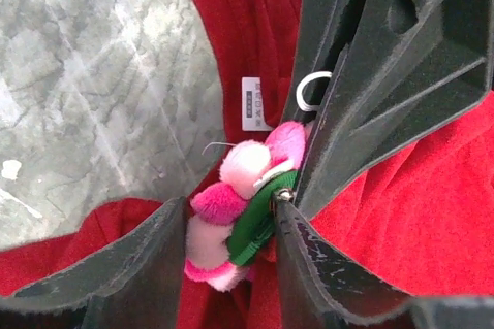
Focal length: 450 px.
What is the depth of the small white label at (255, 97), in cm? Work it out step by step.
True size: about 2.5 cm
Opposite edges: (255, 77), (256, 131)
Size in pixels = sqrt((256 - 255)^2 + (131 - 77)^2) = 54 px
Depth = focal length * true size / size in pixels = 450 * 2.5 / 54 = 20.8 cm
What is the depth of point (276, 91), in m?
0.211
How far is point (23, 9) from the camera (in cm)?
16.3
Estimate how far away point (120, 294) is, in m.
0.073
